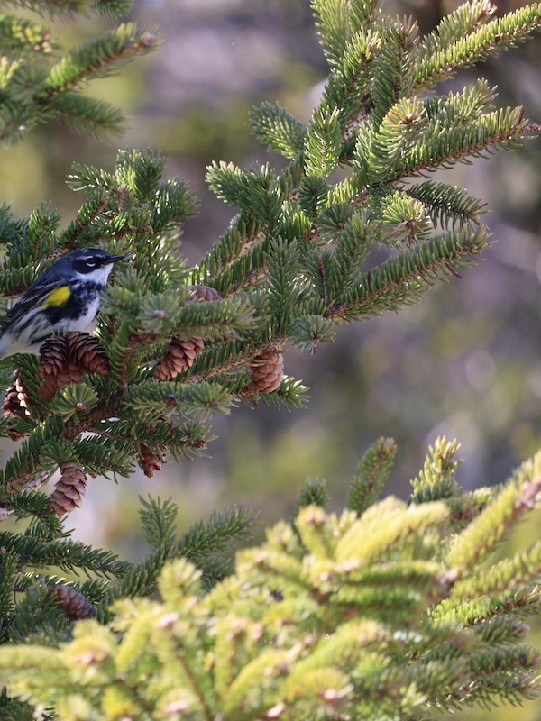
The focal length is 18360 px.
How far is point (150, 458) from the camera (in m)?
11.13
